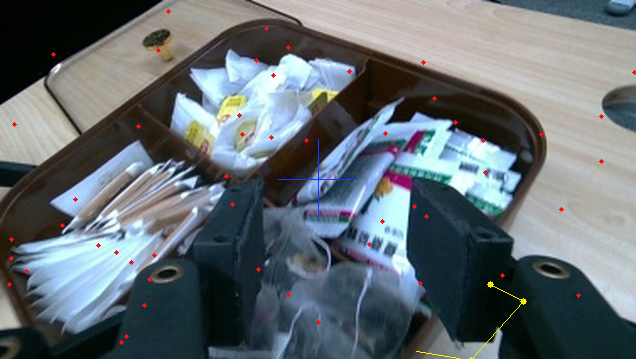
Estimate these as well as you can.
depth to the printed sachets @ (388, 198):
8.0 inches
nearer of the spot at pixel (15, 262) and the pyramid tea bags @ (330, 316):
The pyramid tea bags @ (330, 316)
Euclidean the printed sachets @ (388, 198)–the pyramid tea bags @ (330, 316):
2.9 inches
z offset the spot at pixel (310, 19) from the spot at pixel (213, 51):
4.1 inches
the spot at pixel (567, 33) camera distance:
12.4 inches
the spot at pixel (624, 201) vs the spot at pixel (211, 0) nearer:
The spot at pixel (624, 201)
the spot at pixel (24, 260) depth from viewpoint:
8.3 inches
